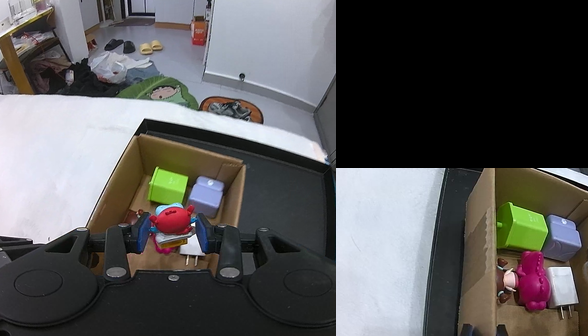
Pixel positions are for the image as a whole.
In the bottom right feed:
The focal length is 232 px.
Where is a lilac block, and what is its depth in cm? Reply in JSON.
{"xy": [562, 240], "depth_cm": 27.1}
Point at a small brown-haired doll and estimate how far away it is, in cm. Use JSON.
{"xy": [506, 282], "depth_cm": 24.5}
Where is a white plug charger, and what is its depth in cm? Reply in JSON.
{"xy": [562, 286], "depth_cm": 26.8}
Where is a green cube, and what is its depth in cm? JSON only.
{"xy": [522, 229], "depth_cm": 25.2}
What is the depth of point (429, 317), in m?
0.230
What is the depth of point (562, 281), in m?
0.271
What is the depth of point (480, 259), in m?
0.184
